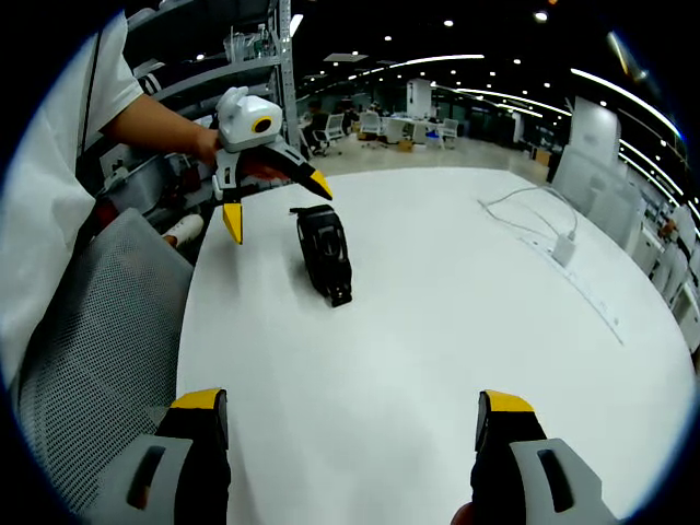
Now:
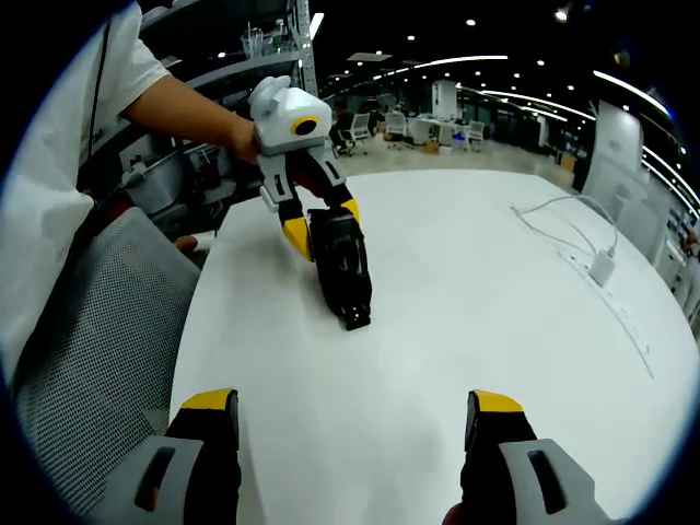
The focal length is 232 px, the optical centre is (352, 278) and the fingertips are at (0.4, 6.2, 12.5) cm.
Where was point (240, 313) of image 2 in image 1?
[234, 303]
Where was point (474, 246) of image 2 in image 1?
[440, 235]
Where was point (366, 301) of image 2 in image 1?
[347, 281]
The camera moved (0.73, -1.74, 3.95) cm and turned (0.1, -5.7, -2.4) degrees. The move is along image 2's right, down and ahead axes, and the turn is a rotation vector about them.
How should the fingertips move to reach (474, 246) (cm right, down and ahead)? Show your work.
Same point in image 1: (440, 235)
Lens distortion: too large to triangulate
Depth ≈ 29.6 cm
Right of the camera ≈ 17.3 cm
Down from the camera ≈ -4.6 cm
From the fingertips = (right, down, depth) - fingertips = (17.3, -4.6, 29.6) - (0.4, 6.2, 12.5) = (16.9, -10.8, 17.1) cm
Between the fingers? no
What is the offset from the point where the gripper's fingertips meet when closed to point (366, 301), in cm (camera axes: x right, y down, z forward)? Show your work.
Same point in image 1: (347, 281)
Lens distortion: small
Corrected for the turn = (347, 281) rotated by (-0.1, 5.7, 2.4) degrees = (370, 282)
Disparity in y = 282 - 301 = -19 px
Pixels from centre = 282 - 278 = 4 px
Depth = (focal length · move down - pixels from centre · move ahead) / disparity = (232 · (-1.74) - 4 · 3.95) / (-19) = (-403.68 - 15.8) / (-19) = -419.48 / (-19) = 22.1 cm
Right of the camera = (x - centre x) · depth / focal length = (366 - 352) · 22.1 / 232 = 1.3 cm
Down from the camera = (y - centre y) · depth / focal length = (301 - 278) · 22.1 / 232 = 2.2 cm
From the fingertips = (right, down, depth) - fingertips = (1.3, 2.2, 22.1) - (0.4, 6.2, 12.5) = (0.9, -4.0, 9.6) cm
Between the fingers? no
